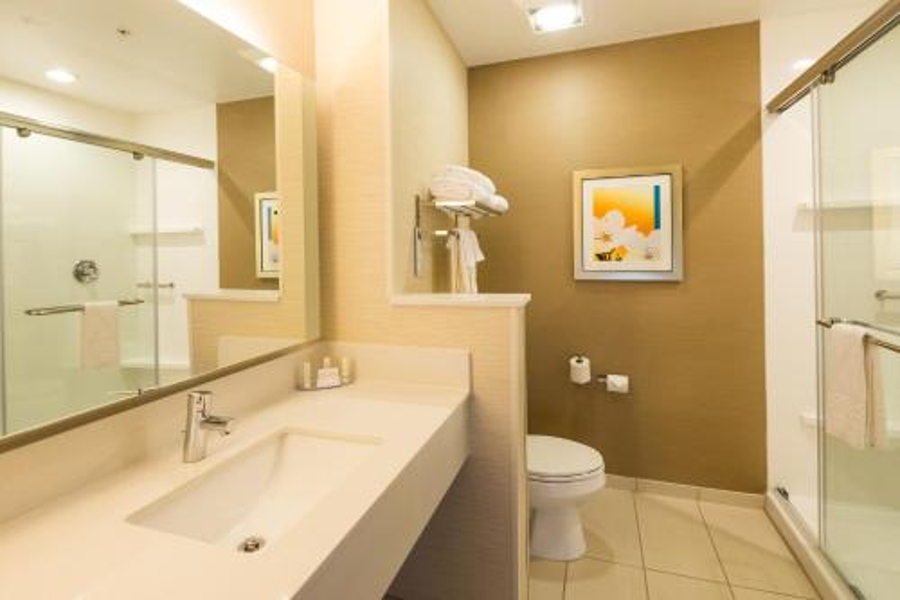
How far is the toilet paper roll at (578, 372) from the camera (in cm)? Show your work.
Edges: (580, 355), (580, 385)
Physical size ≈ 15.7 cm
Size in pixels = 385 - 355 = 30 px
Focal length ≈ 450 px
Depth = focal length * physical size / size in pixels = 450 * 15.7 / 30 = 235.5 cm
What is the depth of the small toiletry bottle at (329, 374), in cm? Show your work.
Edges: (327, 356), (327, 388)
Physical size ≈ 11.4 cm
Size in pixels = 388 - 356 = 32 px
Depth = focal length * physical size / size in pixels = 450 * 11.4 / 32 = 160.3 cm
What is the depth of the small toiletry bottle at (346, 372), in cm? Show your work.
Edges: (346, 356), (348, 384)
Physical size ≈ 10.1 cm
Size in pixels = sqrt((348 - 346)^2 + (384 - 356)^2) = 28 px
Depth = focal length * physical size / size in pixels = 450 * 10.1 / 28 = 162.3 cm
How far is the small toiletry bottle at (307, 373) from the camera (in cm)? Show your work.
Edges: (307, 360), (307, 389)
Physical size ≈ 10.1 cm
Size in pixels = 389 - 360 = 29 px
Depth = focal length * physical size / size in pixels = 450 * 10.1 / 29 = 156.7 cm
